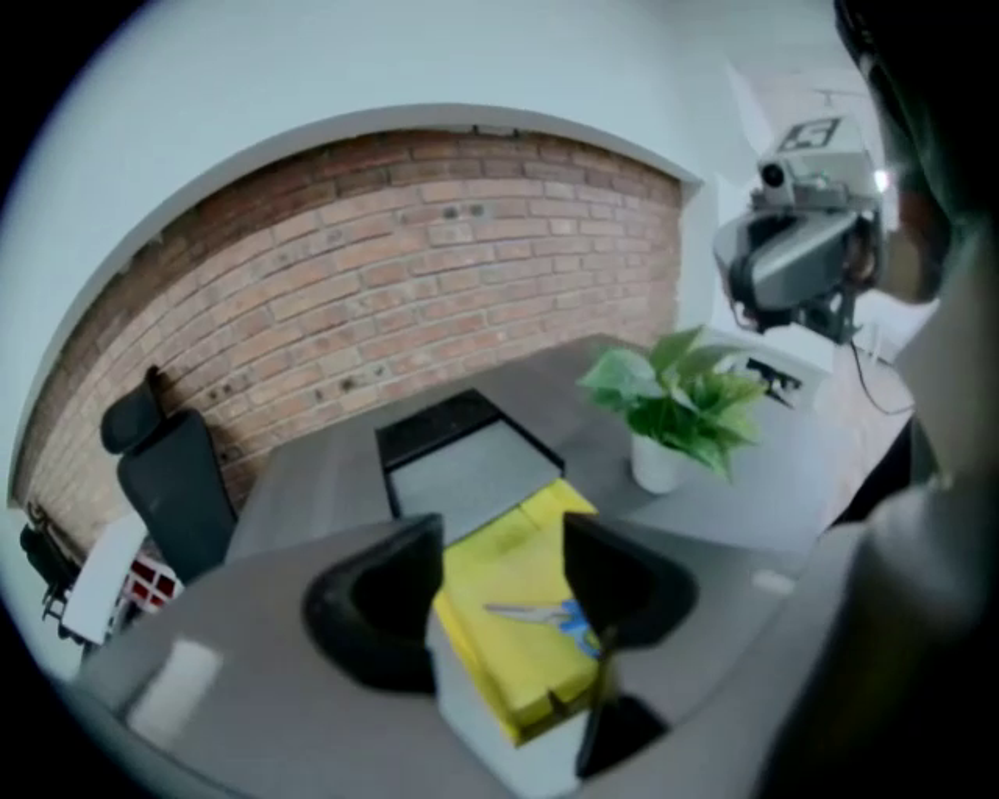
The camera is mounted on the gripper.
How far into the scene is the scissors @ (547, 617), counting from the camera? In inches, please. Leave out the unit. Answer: 6.7
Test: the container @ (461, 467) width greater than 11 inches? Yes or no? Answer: no
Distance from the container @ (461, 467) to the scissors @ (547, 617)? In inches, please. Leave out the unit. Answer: 7.9
